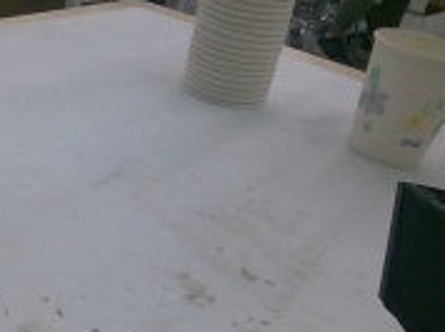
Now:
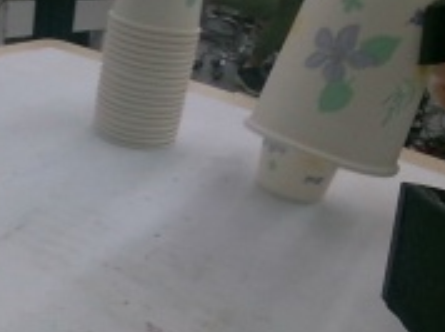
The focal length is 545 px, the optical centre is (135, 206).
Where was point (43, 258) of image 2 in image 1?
[140, 203]
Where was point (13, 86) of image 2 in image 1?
[104, 42]
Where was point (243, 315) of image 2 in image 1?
[337, 269]
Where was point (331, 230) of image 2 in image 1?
hidden
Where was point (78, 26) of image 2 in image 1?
out of view
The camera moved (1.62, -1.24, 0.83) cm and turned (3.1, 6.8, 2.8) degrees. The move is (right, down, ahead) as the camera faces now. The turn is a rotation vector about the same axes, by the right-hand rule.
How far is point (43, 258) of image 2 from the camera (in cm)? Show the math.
Same point in image 1: (140, 203)
Lens distortion: small
Corrected for the turn = (140, 203) rotated by (-3.1, -6.8, -2.8) degrees = (76, 234)
Disparity in x = 76 − 43 = 33 px
Pixels from centre = 76 − 135 = -59 px
Depth = (focal length × move right − pixels from centre × move ahead) / disparity = (545 × 1.62 − (-59) × 0.83) / 33 = (882.9 − (-48.97)) / 33 = 931.87 / 33 = 28.2 cm
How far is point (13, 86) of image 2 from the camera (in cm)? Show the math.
Same point in image 1: (104, 42)
Lens distortion: small
Corrected for the turn = (104, 42) rotated by (-3.1, -6.8, -2.8) degrees = (32, 75)
Disparity in x = 32 − 13 = 19 px
Pixels from centre = 32 − 135 = -103 px
Depth = (focal length × move right − pixels from centre × move ahead) / disparity = (545 × 1.62 − (-103) × 0.83) / 19 = (882.9 − (-85.49)) / 19 = 968.39 / 19 = 51.0 cm
